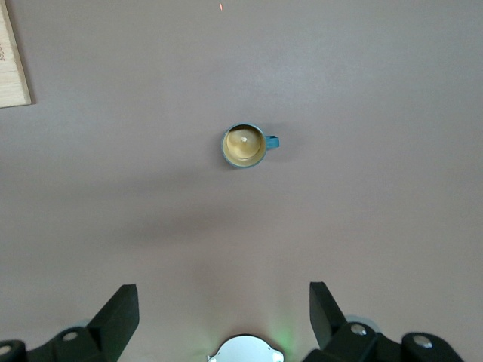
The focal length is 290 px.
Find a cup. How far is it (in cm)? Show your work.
Pixel: (245, 143)
Edges: (226, 159), (262, 131)
Size in the image = √((262 - 226)² + (159 - 131)²) = 46 px
Actual size ≈ 9.2 cm
Distance = focal length × actual size / size in the image = 290 × 9.2 / 46 = 58.0 cm
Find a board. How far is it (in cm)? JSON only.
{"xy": [13, 90], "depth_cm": 58.5}
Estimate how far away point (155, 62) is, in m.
0.58
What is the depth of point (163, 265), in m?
0.68
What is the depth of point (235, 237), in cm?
66.4
